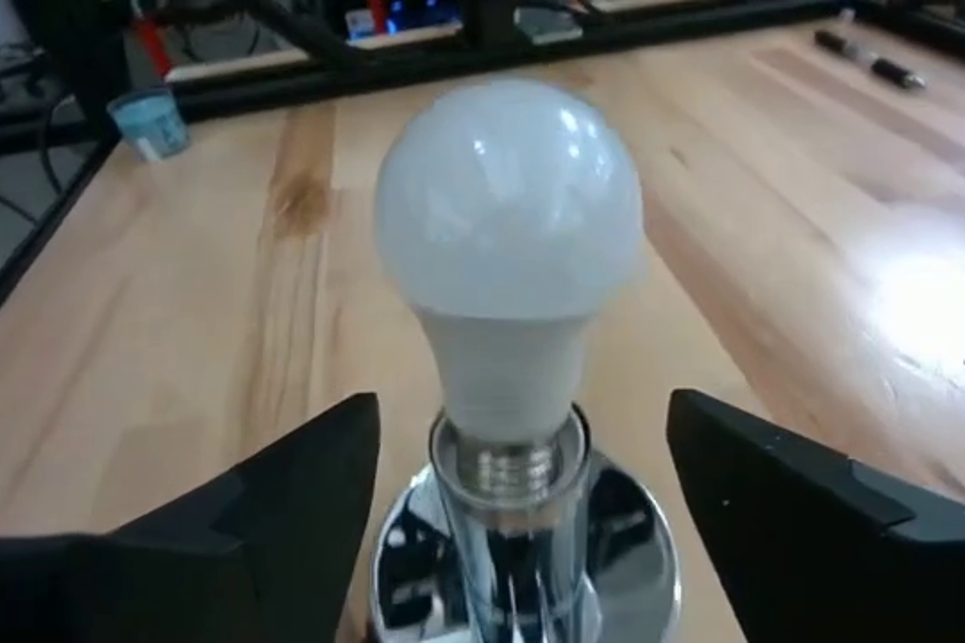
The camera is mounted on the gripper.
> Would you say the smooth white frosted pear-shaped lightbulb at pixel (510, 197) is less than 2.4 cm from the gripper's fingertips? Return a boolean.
false
